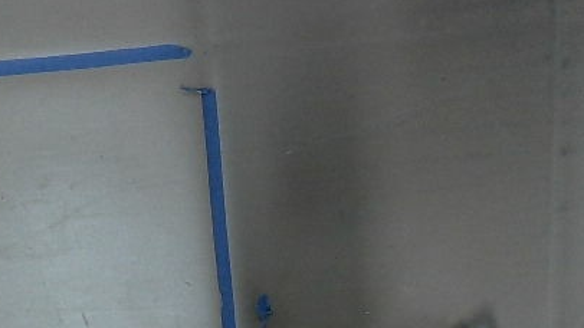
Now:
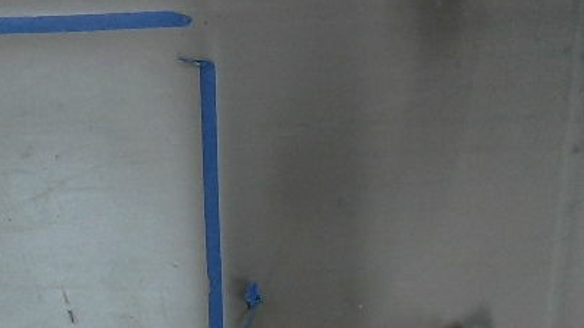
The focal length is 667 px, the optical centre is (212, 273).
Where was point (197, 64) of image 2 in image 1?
[199, 92]
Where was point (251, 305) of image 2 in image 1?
[262, 317]
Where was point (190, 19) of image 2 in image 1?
[190, 51]
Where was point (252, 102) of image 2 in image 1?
[252, 125]
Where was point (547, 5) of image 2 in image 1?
[525, 18]
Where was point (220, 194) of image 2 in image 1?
[227, 213]
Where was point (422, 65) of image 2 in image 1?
[410, 81]
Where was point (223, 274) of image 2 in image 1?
[234, 288]
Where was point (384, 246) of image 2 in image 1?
[387, 254]
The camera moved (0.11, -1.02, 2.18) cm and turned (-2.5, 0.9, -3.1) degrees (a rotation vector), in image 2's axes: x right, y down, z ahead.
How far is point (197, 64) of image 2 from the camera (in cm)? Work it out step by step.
Match in image 1: (199, 92)
Lens distortion: small
Corrected for the turn = (199, 92) rotated by (2.5, -0.9, 3.1) degrees = (199, 60)
Disparity in y = 60 − 64 = -4 px, too small to triangulate
Estimated depth ≈ 43.2 cm
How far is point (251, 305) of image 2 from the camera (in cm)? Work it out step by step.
Match in image 1: (262, 317)
Lens distortion: small
Corrected for the turn = (262, 317) rotated by (2.5, -0.9, 3.1) degrees = (250, 290)
Disparity in y = 290 − 305 = -15 px
Pixels from centre = 290 − 273 = 17 px
Depth = (focal length × move down − pixels from centre × move ahead) / disparity = (667 × (-1.02) − 17 × 2.18) / (-15) = (-680.34 − 37.06) / (-15) = -717.4 / (-15) = 47.8 cm
